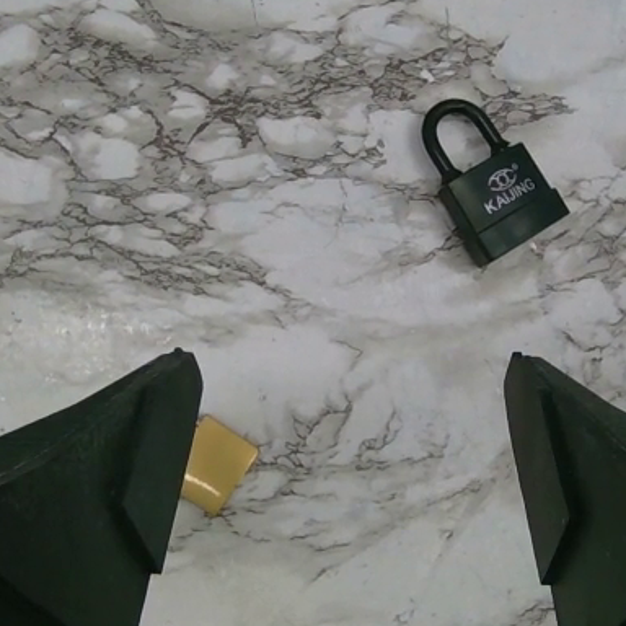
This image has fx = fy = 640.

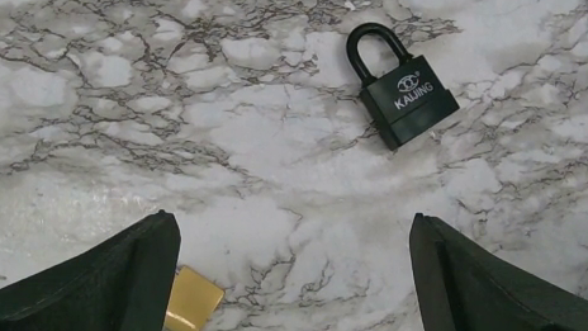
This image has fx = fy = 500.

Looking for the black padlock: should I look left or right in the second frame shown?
Right.
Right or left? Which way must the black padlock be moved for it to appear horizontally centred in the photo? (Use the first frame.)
Left.
